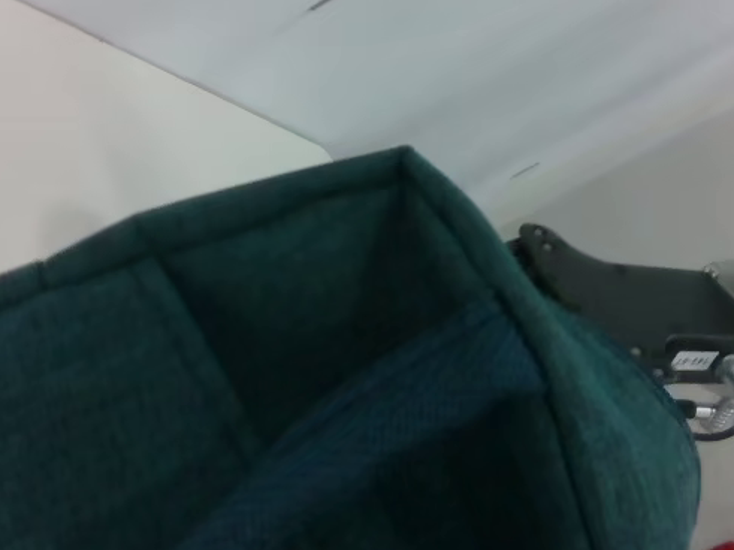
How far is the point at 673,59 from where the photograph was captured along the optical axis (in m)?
1.041

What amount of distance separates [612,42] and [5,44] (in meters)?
0.631

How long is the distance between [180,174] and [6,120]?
0.492ft

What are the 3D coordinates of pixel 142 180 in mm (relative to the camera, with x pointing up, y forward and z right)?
(53, 504, -124)

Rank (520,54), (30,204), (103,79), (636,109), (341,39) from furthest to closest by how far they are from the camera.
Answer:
(636,109) → (520,54) → (341,39) → (103,79) → (30,204)

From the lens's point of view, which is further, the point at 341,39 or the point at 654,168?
the point at 654,168

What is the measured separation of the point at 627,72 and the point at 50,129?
0.735 m

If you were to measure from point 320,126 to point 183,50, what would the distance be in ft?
0.753

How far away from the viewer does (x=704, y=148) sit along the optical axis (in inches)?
56.46

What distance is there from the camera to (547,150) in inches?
46.59

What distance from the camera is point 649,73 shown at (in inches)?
41.42

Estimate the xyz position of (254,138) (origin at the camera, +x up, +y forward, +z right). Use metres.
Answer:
(0.107, 0.709, -0.088)

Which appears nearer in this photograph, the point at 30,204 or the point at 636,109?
the point at 30,204

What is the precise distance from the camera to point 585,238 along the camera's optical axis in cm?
147.1

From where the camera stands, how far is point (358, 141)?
0.880 metres

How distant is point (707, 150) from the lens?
143.3 cm

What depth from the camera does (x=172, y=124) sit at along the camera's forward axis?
22.74 inches

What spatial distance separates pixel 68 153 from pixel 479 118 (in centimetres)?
58.7

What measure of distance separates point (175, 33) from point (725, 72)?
86.9cm

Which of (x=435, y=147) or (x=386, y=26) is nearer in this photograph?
(x=386, y=26)

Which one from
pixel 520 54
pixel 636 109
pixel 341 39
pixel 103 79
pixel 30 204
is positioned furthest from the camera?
pixel 636 109

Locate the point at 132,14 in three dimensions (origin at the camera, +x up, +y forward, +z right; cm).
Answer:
(15.3, 53.2, -13.7)

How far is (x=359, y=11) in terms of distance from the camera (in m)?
0.635
